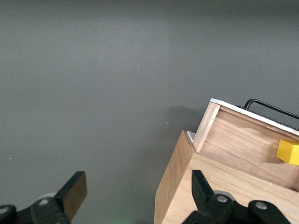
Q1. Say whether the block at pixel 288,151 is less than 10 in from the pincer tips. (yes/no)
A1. no

